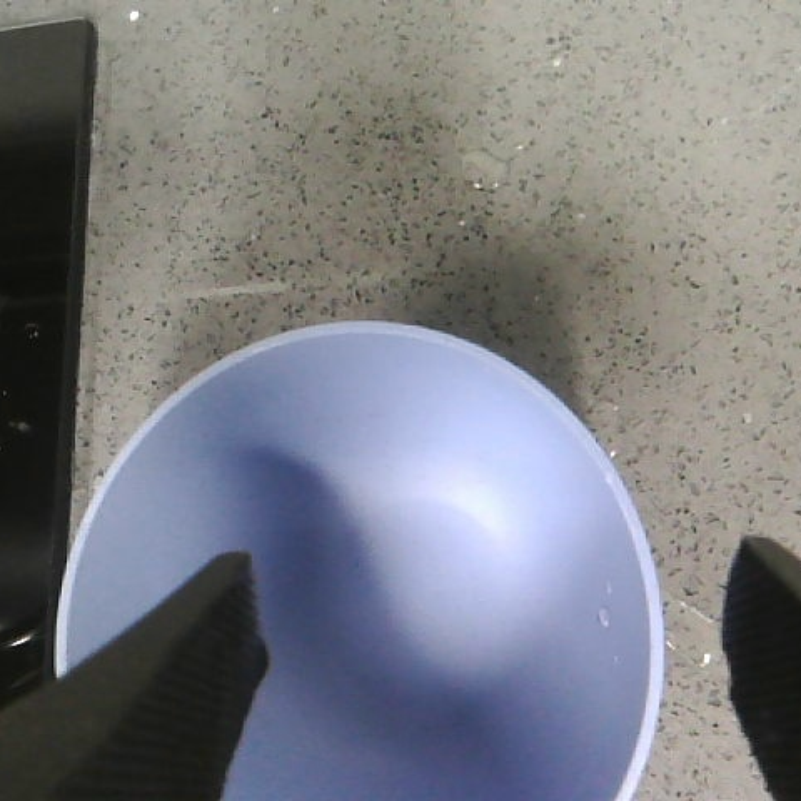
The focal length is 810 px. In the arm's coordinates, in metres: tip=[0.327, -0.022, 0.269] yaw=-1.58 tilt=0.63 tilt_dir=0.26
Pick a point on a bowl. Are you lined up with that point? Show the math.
Bowl: pixel (443, 533)
Going straight down, the gripper lands at: (577, 594)
Gap right in the image ≈ -0.044 m
Gap up in the image ≈ 0.020 m
Image right, in the arm's axes = (cos(yaw), sin(yaw)) = (cos(-1.58), sin(-1.58)) = (-0.009, -1.000)
Image up, in the arm's axes = (-sin(yaw), cos(yaw)) = (1.000, -0.009)
Move = gap right * image right + gap up * image up = -0.044 * (-0.009, -1.000) + 0.020 * (1.000, -0.009) = (0.020, 0.044) m
New position = tip + move = (0.327, -0.022) + (0.020, 0.044) = (0.347, 0.022) m
Length of the move = sqrt(0.020^2 + 0.044^2) = 0.048 m
Lined up (within 0.02 m)? 0.048 >= 0.02, so no
